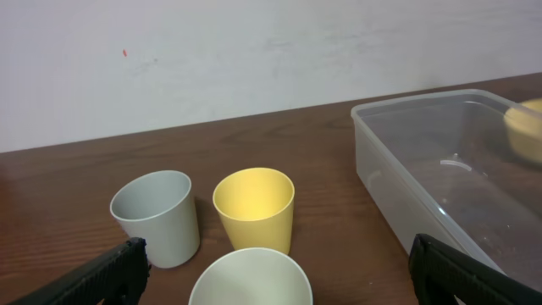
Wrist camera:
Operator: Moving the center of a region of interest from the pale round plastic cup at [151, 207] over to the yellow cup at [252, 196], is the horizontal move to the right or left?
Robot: right
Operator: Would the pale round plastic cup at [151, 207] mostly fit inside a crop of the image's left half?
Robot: yes
